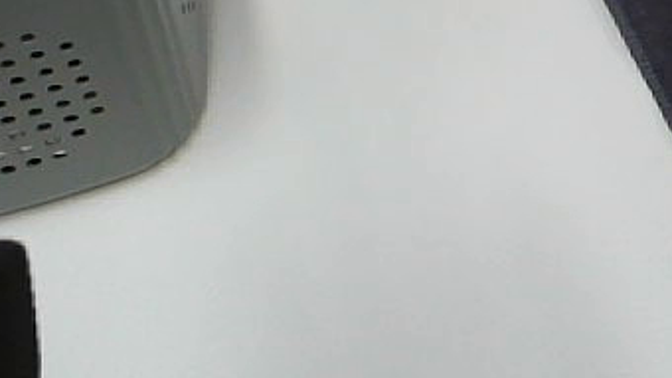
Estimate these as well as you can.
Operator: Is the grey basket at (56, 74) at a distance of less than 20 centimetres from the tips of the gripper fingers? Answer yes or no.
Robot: No
